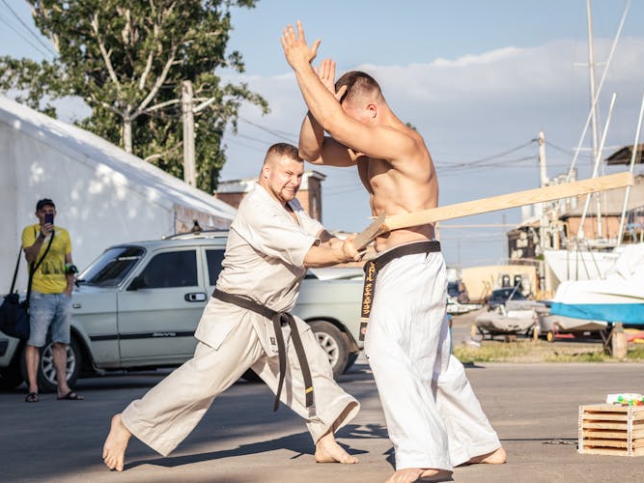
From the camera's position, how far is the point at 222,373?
267 inches

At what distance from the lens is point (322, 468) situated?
267 inches

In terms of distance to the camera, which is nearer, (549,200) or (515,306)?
(549,200)

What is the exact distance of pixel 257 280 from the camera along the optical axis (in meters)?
6.83

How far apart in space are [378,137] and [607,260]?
25.2 meters

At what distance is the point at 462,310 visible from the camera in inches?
955

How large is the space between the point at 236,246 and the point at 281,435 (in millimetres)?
2456

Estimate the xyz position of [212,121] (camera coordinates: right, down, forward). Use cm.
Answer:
(-456, -502, 5088)

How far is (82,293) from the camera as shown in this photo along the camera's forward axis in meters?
14.1

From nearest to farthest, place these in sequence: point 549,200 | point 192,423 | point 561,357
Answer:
point 549,200 → point 192,423 → point 561,357

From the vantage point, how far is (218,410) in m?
11.1

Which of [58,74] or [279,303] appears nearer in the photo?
[279,303]

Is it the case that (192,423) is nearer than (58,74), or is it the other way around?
(192,423)

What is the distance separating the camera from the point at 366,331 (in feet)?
20.4

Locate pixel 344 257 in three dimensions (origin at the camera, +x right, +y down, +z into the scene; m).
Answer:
(0.11, 0.08, 6.00)

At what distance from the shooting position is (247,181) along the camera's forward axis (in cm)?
6550

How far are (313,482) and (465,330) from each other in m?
32.2

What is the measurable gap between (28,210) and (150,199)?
279 centimetres

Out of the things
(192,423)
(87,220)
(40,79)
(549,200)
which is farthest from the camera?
(40,79)

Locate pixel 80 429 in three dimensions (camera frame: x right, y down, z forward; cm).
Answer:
(-188, 146, 950)

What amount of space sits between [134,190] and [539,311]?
33.3 feet

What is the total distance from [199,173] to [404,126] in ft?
144

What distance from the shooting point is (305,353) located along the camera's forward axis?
7.05 m
